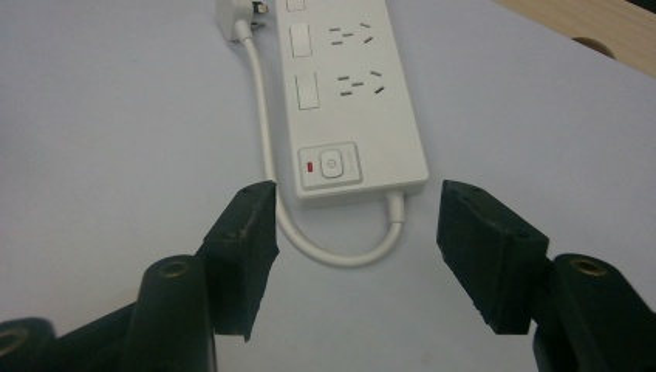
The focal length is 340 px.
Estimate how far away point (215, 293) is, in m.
0.073
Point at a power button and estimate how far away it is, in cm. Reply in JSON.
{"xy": [331, 155], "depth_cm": 21.5}
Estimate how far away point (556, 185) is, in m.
0.230
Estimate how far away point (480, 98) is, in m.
0.254
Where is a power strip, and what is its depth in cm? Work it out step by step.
Position in the image: (358, 158)
Edge pixels: (286, 105), (406, 89)
Apparent size = √((406 - 286)² + (105 - 89)²) = 121 px
Real size ≈ 8.3 cm
Distance from the camera = focal length × real size / apparent size = 340 × 8.3 / 121 = 23.3 cm
